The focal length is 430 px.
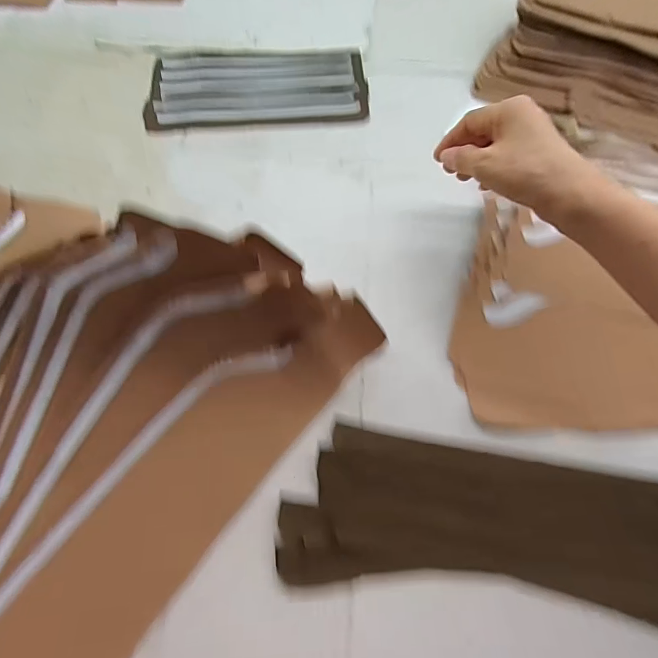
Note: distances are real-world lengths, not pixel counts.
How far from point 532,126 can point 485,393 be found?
195 mm

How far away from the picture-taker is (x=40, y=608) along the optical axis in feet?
0.978

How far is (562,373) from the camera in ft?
1.151

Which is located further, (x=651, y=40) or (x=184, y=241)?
(x=651, y=40)

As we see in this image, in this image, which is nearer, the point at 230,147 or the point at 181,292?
the point at 181,292

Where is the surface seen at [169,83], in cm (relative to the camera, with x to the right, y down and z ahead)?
(-20.1, -30.8, 54.4)

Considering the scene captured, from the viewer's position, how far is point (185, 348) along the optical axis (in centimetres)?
29.2

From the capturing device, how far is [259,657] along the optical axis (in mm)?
273

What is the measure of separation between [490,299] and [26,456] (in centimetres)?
35.7

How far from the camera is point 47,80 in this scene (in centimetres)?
56.6

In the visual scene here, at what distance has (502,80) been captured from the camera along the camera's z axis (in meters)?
0.500

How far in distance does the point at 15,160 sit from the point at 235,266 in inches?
16.37

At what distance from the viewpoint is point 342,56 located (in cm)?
55.1

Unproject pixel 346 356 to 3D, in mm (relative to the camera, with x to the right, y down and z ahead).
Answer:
(14, 23, 352)

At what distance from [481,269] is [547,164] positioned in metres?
0.120

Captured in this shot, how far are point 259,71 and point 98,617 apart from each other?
0.600 m

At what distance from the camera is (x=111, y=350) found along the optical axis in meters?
0.273

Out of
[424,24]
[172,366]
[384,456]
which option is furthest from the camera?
[424,24]

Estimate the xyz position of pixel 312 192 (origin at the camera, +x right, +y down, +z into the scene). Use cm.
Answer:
(-1.8, -14.5, 45.8)

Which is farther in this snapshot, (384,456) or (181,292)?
(384,456)

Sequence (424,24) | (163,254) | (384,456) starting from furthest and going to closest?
1. (424,24)
2. (384,456)
3. (163,254)

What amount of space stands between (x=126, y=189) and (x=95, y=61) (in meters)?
0.250

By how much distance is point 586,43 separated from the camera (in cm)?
48.6
